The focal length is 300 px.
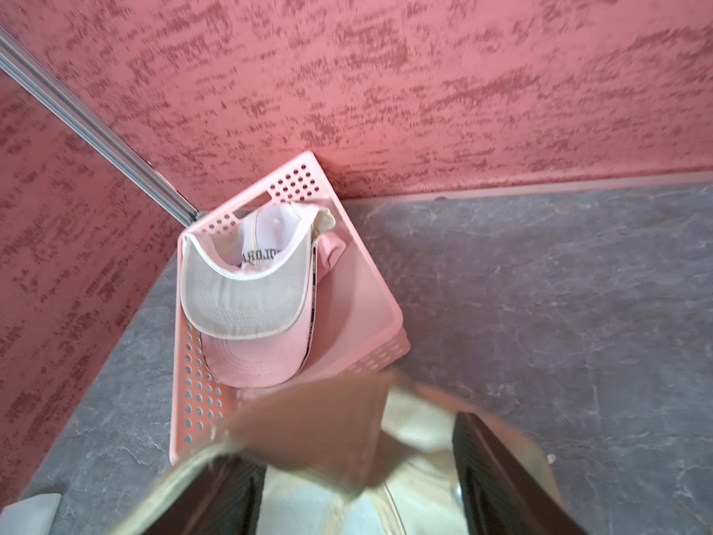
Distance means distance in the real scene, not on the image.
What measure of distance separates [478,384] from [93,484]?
0.508 m

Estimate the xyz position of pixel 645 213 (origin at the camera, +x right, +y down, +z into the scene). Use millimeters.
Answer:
(311, -55, 321)

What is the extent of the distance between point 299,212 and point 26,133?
475 millimetres

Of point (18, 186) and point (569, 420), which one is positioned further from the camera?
point (18, 186)

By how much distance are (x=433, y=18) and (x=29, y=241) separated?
673mm

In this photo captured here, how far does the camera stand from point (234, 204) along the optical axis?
0.488 m

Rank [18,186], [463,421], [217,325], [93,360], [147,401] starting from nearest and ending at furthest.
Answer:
1. [463,421]
2. [217,325]
3. [147,401]
4. [18,186]
5. [93,360]

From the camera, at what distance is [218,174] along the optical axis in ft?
1.930

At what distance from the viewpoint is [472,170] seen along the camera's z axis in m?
0.426

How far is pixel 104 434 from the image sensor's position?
442 mm

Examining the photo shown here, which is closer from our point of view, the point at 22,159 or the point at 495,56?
the point at 495,56

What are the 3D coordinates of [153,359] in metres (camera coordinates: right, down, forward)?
(-0.328, 0.137, 0.487)

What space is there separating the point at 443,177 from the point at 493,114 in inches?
4.30

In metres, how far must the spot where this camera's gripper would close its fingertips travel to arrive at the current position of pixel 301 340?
0.271

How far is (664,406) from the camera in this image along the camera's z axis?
24.1 cm

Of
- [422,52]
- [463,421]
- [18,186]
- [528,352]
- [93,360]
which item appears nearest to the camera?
[463,421]

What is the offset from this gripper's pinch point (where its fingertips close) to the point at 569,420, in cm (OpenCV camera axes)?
(18.2, 7.3, 16.2)

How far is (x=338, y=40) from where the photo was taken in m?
0.332

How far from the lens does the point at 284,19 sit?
1.079ft

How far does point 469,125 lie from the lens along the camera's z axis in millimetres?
373

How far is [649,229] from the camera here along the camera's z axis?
31.1cm

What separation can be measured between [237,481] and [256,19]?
41.6 centimetres

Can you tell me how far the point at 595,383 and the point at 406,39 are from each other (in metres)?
0.359

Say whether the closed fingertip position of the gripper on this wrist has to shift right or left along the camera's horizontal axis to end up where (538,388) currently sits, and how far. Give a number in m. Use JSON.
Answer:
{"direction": "right", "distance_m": 0.166}

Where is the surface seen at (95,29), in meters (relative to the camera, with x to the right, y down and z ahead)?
(-0.353, -0.300, 0.399)

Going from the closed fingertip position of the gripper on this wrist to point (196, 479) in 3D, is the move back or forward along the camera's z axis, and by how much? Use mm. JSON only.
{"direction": "back", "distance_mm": 26}

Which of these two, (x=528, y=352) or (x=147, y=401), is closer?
(x=528, y=352)
